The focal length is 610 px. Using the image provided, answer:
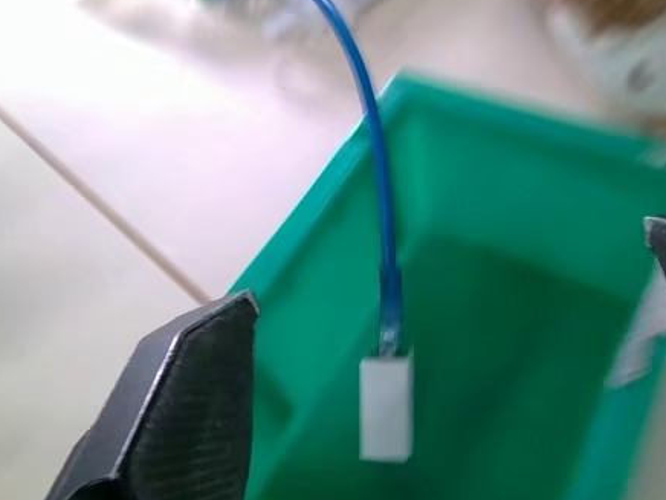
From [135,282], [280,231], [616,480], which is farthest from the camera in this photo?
[135,282]

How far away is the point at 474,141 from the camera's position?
0.209 meters

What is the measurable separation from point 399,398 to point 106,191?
212 mm

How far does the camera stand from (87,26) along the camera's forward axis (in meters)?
0.403

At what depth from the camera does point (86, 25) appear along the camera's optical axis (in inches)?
15.94

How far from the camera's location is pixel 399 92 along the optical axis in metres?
0.213

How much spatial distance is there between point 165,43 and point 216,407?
34.3 cm

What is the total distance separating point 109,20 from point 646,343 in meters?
0.379

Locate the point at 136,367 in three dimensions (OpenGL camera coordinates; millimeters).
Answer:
(-24, -14, -75)

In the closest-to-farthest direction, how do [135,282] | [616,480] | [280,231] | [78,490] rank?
[78,490]
[616,480]
[280,231]
[135,282]

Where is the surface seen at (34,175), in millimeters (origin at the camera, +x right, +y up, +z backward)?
(-162, 41, -340)

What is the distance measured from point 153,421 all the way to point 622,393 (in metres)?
0.130

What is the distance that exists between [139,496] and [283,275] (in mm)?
131

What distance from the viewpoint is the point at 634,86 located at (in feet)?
0.783

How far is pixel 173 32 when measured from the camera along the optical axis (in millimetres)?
382

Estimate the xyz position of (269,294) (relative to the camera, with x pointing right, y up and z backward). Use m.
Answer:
(-0.019, -0.014, -0.190)

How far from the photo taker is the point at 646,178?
0.179 meters

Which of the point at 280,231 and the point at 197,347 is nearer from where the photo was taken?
the point at 197,347

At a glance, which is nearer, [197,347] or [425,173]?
[197,347]

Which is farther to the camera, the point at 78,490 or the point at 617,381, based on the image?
the point at 617,381

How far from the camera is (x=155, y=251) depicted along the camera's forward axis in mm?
289

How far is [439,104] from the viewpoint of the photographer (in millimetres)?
206
